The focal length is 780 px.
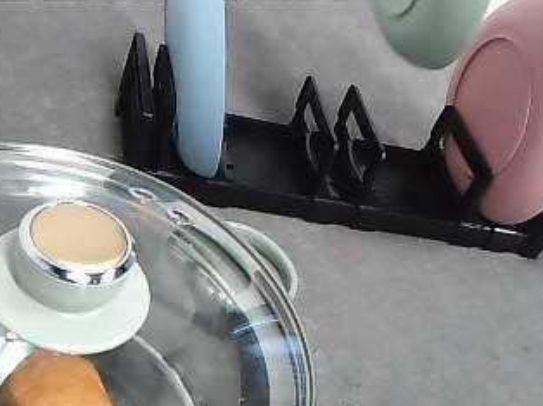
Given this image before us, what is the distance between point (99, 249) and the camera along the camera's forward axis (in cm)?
30.1

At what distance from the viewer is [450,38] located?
591mm

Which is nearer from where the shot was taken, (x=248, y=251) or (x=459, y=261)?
(x=248, y=251)

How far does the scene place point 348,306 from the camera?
63.8 cm

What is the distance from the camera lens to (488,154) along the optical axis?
0.737m

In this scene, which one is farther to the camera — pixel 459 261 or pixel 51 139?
pixel 459 261

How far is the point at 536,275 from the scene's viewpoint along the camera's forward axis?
77.0 cm

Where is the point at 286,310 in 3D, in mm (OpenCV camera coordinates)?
(8, 55, 401)

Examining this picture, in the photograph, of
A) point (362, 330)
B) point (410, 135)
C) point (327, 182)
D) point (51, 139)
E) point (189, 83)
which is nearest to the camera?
point (189, 83)

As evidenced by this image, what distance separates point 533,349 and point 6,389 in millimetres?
476

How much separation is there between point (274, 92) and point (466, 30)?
0.993ft

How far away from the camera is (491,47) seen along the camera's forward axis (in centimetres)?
73.7

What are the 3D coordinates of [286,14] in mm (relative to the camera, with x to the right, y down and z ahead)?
(17, -234, 1016)

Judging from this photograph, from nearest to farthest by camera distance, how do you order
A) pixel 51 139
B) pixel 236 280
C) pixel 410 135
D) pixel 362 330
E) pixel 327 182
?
pixel 236 280, pixel 362 330, pixel 51 139, pixel 327 182, pixel 410 135

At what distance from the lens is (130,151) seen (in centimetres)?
64.9

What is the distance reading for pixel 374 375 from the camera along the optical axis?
59.0 centimetres

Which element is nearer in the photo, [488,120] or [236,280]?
[236,280]

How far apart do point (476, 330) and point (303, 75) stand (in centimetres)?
37.2

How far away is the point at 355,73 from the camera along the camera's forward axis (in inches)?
37.66

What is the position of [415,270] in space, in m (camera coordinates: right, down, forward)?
(0.127, 0.060, 0.708)

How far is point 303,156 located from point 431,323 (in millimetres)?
198

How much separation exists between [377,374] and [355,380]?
23 mm

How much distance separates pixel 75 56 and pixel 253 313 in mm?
460
